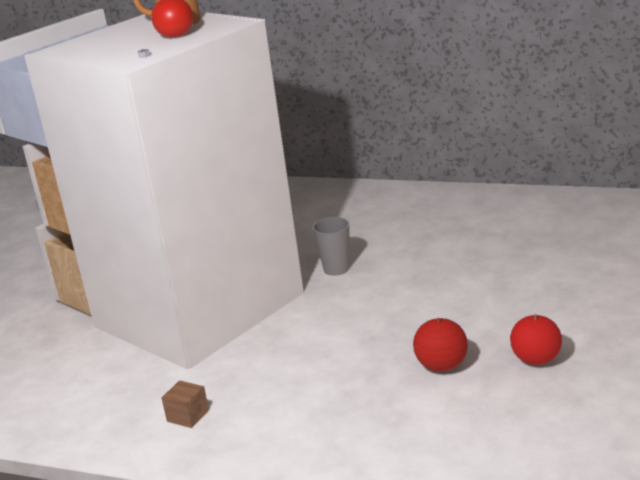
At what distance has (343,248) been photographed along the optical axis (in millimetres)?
1815

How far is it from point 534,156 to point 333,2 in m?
0.522

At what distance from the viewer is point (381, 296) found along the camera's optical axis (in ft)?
5.755

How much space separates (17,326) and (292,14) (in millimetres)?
848

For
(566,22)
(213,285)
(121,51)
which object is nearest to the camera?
(121,51)

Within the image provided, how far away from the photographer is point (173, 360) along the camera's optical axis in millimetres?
1637

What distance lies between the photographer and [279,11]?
82.62 inches

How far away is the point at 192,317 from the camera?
1597mm

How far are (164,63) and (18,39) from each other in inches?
16.06

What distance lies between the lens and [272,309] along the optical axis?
1.742 metres

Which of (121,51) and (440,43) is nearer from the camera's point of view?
(121,51)

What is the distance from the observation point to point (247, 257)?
1664 millimetres

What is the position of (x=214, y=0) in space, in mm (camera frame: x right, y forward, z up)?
(-226, 2137, 514)

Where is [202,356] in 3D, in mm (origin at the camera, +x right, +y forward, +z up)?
(-193, 1635, -191)

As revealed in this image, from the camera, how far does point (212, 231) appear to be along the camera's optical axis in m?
1.588

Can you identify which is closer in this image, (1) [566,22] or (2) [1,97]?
(2) [1,97]

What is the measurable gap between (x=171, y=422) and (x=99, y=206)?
0.365 m
